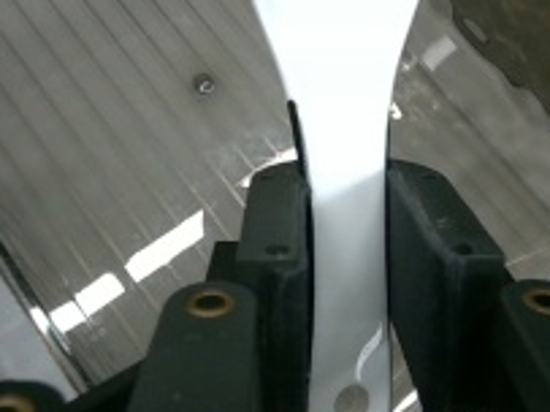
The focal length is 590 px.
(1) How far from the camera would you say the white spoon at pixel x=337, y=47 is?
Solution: 0.084 metres
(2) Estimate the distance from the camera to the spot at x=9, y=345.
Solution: 0.174 metres
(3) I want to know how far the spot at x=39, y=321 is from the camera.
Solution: 0.177 metres
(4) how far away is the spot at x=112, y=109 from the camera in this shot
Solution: 0.200 metres
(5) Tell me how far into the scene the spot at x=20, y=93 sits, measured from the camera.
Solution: 0.198 metres
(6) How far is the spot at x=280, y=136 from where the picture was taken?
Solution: 0.205 metres
